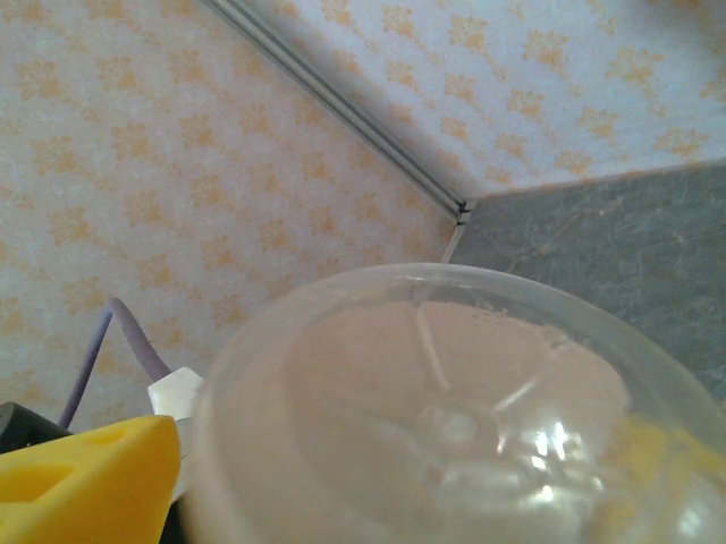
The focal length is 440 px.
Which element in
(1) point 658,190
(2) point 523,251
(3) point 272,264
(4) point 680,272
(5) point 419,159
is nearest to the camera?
(4) point 680,272

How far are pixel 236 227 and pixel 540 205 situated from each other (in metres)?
0.484

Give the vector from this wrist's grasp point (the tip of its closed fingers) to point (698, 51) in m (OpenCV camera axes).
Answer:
(0.317, -0.243, 0.329)

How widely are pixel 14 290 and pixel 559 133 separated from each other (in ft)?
2.460

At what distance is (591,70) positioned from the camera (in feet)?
1.629

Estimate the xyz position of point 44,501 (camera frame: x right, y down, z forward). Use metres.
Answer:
(-0.044, 0.032, 0.061)

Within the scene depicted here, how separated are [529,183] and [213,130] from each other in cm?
51.6

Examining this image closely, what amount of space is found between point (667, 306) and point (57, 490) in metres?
0.545

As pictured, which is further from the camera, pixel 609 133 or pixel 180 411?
pixel 609 133

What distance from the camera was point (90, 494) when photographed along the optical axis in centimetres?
6.3

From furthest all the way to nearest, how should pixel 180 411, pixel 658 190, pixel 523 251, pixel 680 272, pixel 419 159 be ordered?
pixel 419 159, pixel 523 251, pixel 658 190, pixel 680 272, pixel 180 411

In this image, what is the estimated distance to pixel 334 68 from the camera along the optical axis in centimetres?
72.3

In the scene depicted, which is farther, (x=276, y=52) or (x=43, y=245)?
(x=276, y=52)

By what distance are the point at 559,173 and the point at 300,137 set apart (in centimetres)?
42.4

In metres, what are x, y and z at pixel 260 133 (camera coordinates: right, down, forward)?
(-0.174, -0.219, 0.717)

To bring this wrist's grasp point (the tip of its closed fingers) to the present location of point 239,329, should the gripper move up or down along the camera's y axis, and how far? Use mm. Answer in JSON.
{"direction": "down", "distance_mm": 63}

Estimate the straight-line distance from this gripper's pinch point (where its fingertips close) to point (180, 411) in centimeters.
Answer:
8.0

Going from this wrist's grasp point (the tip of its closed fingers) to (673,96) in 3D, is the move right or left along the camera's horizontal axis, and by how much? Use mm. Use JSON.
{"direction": "right", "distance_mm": 331}

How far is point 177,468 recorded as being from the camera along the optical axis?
89mm

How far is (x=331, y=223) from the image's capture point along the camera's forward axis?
78.9 centimetres

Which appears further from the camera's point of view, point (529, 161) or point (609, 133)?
point (529, 161)

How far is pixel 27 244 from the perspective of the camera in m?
0.567

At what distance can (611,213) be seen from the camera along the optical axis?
0.587m

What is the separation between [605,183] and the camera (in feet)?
2.046

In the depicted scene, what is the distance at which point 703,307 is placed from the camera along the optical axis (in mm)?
441

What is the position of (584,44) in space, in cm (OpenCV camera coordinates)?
(23.4, -24.1, 47.3)

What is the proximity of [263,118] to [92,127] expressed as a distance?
0.244 meters
